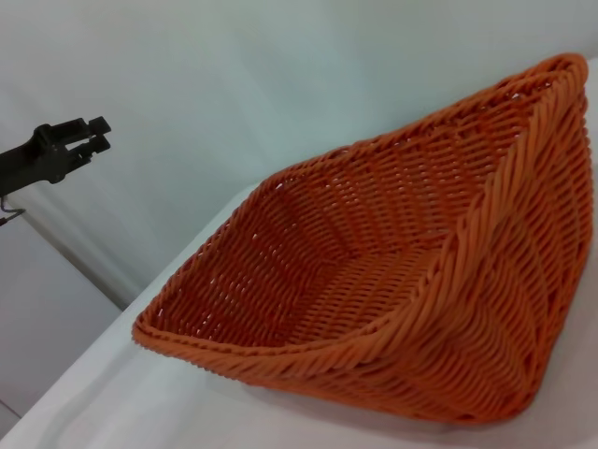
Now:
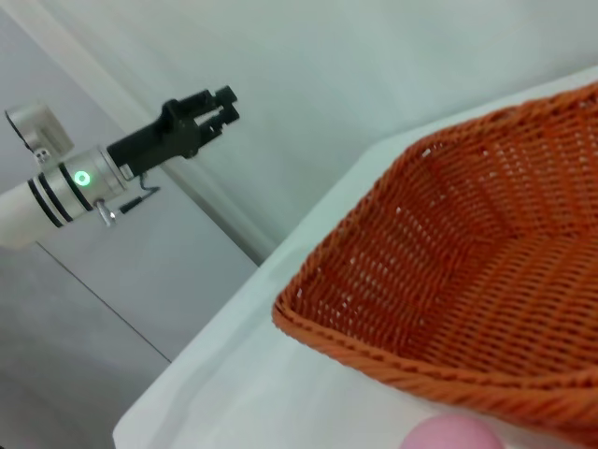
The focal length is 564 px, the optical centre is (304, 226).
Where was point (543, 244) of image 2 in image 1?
[374, 261]
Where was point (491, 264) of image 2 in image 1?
[334, 280]
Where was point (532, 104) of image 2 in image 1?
[360, 144]
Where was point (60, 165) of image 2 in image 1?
out of view
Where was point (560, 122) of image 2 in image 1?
[382, 158]
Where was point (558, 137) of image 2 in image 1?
[381, 171]
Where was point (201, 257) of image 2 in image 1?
[64, 311]
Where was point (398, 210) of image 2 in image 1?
[254, 236]
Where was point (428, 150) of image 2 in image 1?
[280, 183]
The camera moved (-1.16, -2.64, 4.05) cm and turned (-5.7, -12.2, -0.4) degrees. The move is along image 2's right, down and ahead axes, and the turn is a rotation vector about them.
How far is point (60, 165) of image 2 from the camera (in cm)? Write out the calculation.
Match in image 1: out of view, so can't triangulate
Estimated depth ≈ 54.2 cm
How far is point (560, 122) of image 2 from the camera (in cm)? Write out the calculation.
Match in image 1: (382, 158)
Lens distortion: small
Corrected for the turn = (382, 158) rotated by (5.7, 12.2, 0.4) degrees = (514, 96)
Parallax in x = 514 − 560 = -46 px
Pixels from centre = 514 − 304 = 210 px
Depth = (focal length × move right − pixels from centre × move ahead) / parallax = (564 × (-1.16) − 210 × 4.05) / (-46) = (-654.24 − 850.5) / (-46) = -1504.74 / (-46) = 32.7 cm
